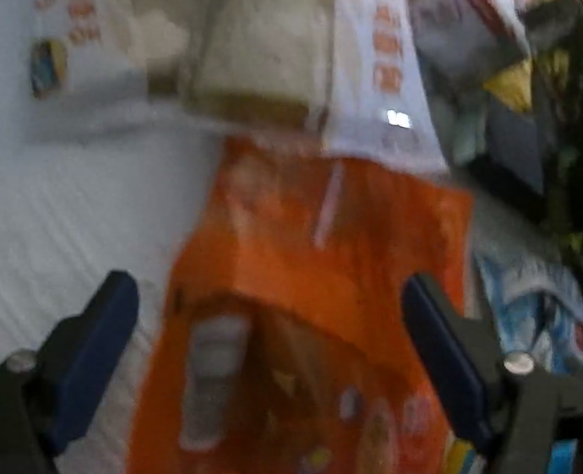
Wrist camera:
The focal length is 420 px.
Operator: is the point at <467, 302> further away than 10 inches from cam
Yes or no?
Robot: No
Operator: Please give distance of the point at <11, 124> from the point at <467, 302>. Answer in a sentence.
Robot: From the point at <11, 124> to the point at <467, 302> it is 7.3 inches.
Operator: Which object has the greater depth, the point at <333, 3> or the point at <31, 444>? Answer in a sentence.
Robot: For the point at <333, 3> versus the point at <31, 444>, the deeper object is the point at <333, 3>.
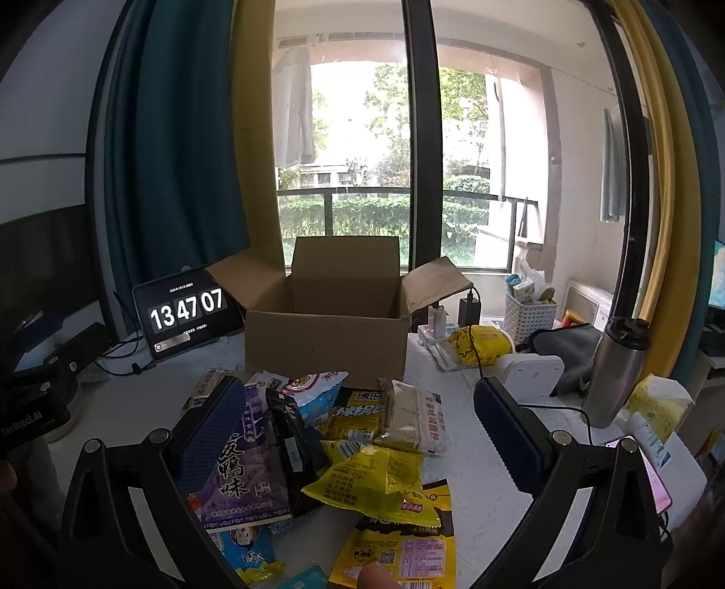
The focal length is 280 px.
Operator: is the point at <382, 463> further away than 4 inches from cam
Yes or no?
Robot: Yes
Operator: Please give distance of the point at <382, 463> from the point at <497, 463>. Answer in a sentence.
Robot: From the point at <382, 463> to the point at <497, 463> it is 6.5 inches.
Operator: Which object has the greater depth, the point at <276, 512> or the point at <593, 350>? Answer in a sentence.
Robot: For the point at <276, 512> versus the point at <593, 350>, the deeper object is the point at <593, 350>.
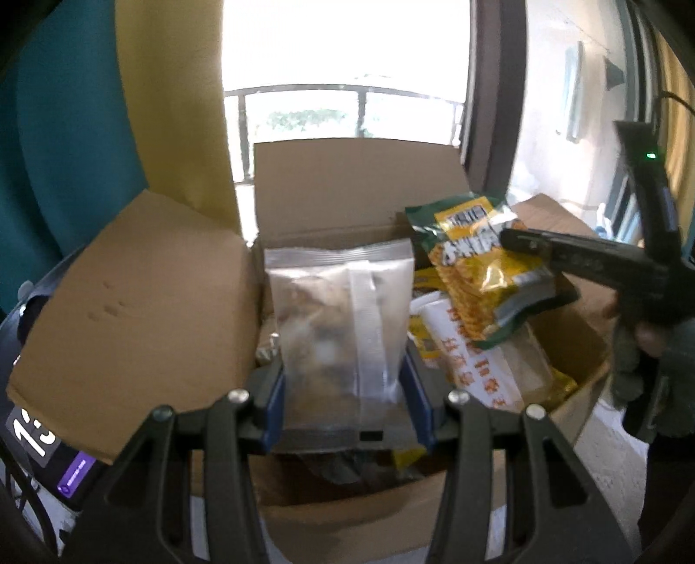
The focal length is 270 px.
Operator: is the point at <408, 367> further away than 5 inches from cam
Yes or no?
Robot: No
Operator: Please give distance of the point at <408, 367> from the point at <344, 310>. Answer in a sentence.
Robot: From the point at <408, 367> to the point at <344, 310> it is 1.3 inches.
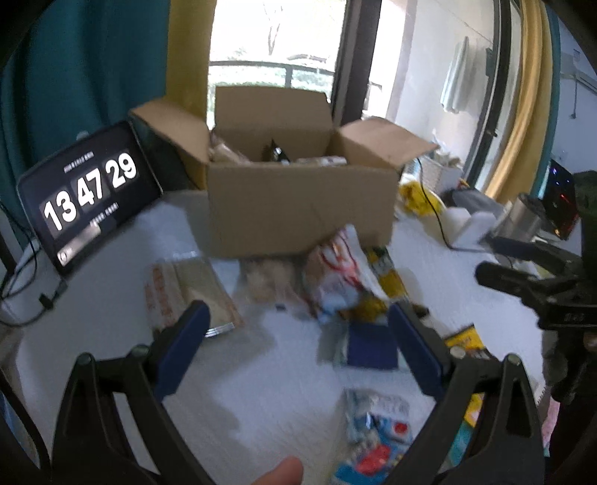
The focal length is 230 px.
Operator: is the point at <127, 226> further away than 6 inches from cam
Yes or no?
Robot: Yes
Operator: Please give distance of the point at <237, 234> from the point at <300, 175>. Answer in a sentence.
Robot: From the point at <237, 234> to the point at <300, 175> it is 3.8 inches.
